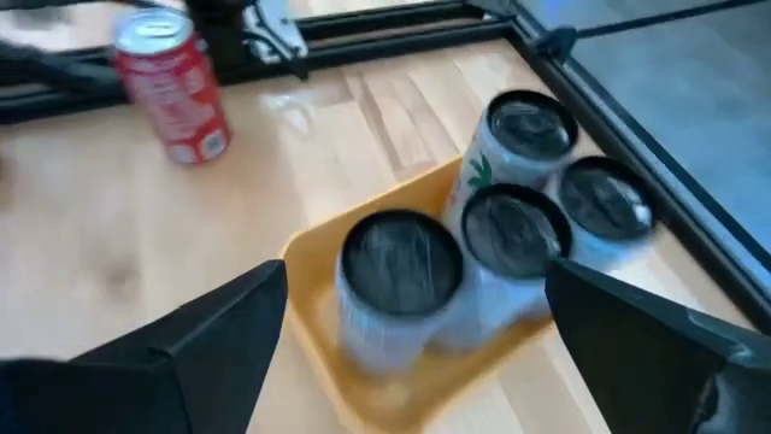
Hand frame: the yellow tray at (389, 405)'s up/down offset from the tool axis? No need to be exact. 17cm down
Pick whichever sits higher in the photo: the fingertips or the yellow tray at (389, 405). The fingertips
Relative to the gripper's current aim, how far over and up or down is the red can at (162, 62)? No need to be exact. 17cm left, 6cm up
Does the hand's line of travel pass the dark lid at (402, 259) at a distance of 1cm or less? No
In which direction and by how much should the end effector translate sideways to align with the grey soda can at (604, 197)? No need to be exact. 11cm right
